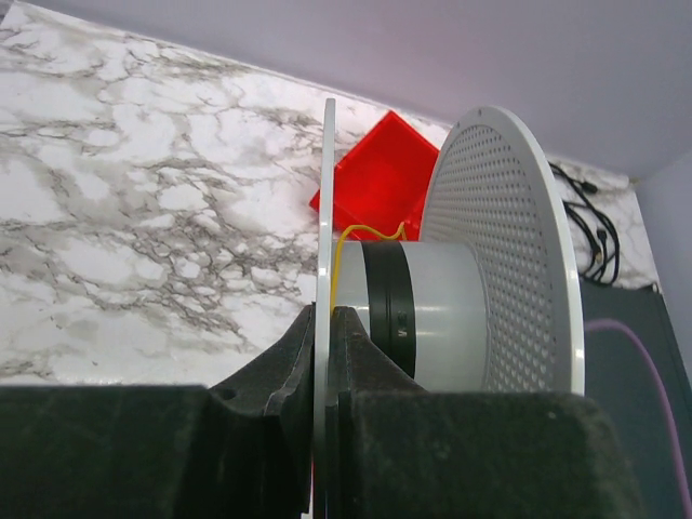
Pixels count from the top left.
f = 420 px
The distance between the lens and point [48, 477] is 3.0 cm.
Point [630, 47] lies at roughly 61.5 cm from the camera.
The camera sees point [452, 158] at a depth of 20.1 cm.
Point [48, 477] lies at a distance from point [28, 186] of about 57.9 cm.
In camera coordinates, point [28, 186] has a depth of 48.2 cm.
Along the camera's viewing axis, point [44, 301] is 44.4 cm out.
